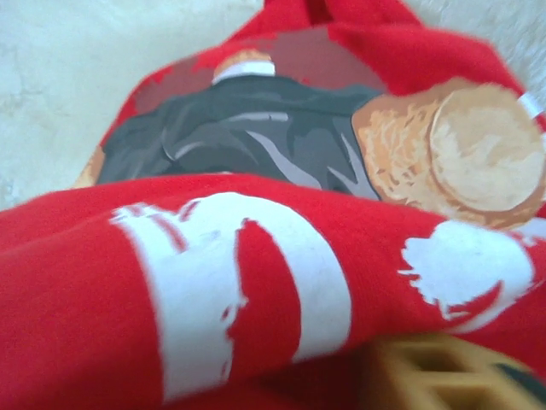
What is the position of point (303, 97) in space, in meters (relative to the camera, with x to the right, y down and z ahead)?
(0.015, -0.049, 0.158)

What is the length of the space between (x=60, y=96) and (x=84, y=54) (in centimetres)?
4.8

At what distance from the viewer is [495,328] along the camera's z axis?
77 mm

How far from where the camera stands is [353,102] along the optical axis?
149 millimetres

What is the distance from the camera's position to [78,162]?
0.963 ft

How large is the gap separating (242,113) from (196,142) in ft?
0.092

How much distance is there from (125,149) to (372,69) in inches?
5.71

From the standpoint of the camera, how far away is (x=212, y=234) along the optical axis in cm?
6.3

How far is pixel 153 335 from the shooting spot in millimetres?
51

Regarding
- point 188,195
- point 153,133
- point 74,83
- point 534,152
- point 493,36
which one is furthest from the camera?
point 74,83

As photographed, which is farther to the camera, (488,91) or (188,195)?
(488,91)

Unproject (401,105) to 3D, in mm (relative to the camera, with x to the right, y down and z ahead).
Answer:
(55, -41, 141)

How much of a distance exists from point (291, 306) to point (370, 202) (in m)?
0.034

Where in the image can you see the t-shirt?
[255,283]

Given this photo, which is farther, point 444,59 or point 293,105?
point 293,105

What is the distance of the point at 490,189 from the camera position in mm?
120

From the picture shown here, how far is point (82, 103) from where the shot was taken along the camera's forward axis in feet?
0.996

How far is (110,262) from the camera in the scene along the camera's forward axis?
0.184 feet
